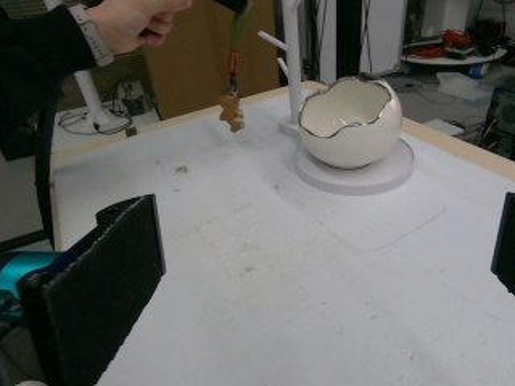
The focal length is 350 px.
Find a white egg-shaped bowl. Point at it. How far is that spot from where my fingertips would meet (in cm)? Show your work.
Where the fingertips would meet: pixel (316, 213), depth ≈ 11.2 cm
White egg-shaped bowl: pixel (350, 113), depth ≈ 49.5 cm
Forward = object depth - fingertip depth = 49.5 - 11.2 = 38.3 cm
Right of the fingertips ≈ 7.7 cm
Down from the fingertips ≈ -11.8 cm
Total distance = √(forward² + right² + down²) = √(38.3² + 7.7² + (-11.8)²) = 40.8 cm
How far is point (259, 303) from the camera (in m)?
0.316
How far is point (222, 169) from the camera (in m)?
0.516
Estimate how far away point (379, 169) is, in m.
0.453
